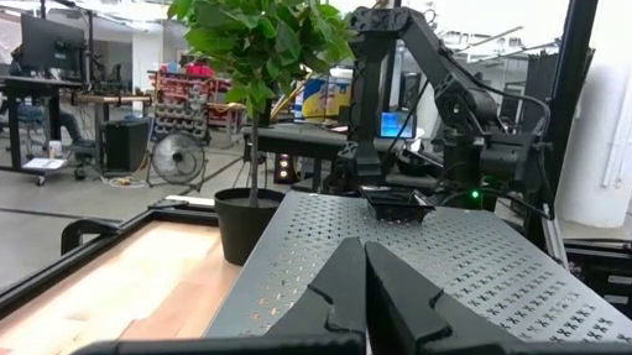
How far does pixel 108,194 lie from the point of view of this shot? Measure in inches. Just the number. 132.1
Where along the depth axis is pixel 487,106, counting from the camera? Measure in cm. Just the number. 54.5
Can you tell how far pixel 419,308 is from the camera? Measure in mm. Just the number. 67
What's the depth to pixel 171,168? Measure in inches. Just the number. 144.9
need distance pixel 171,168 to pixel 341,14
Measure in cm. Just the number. 338.6
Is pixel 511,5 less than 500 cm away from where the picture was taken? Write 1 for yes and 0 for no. 1
